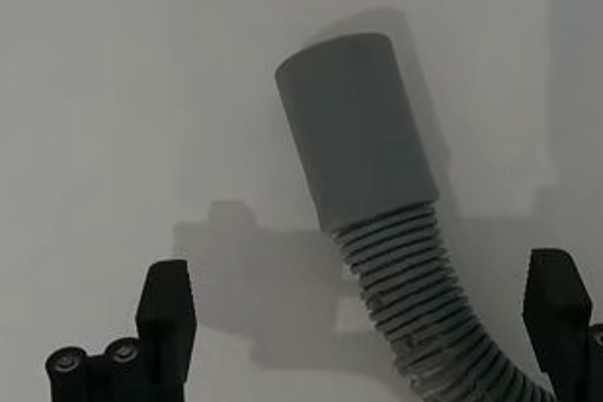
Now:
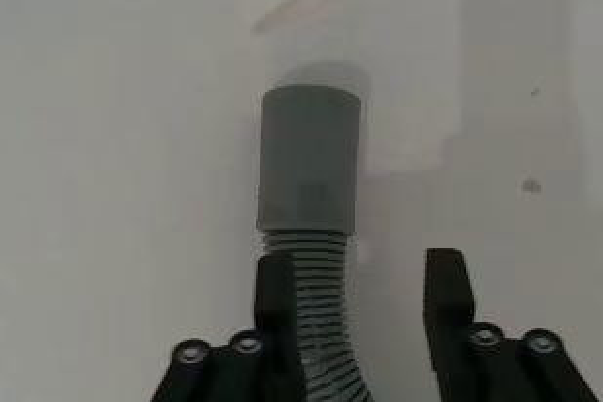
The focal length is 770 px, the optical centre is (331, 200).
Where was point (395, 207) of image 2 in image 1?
[489, 160]
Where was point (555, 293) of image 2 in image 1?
out of view
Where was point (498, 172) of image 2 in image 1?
out of view
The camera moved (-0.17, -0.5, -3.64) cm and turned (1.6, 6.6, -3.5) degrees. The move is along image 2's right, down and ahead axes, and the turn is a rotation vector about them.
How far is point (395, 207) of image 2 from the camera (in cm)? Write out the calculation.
Same point in image 1: (489, 160)
Lens distortion: small
Corrected for the turn = (489, 160) rotated by (-1.6, -6.6, 3.5) degrees = (400, 189)
Shift in y = 189 - 207 = -18 px
Pixels from centre = 189 - 200 = -11 px
Depth = (focal length × move down - pixels from centre × move ahead) / shift = (770 × (-0.5) - (-11) × (-3.64)) / (-18) = (-385 - 40.04) / (-18) = -425.04 / (-18) = 23.6 cm
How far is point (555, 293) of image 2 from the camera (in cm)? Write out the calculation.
Same point in image 1: out of view, so can't triangulate
Depth by eye ≈ 23.0 cm
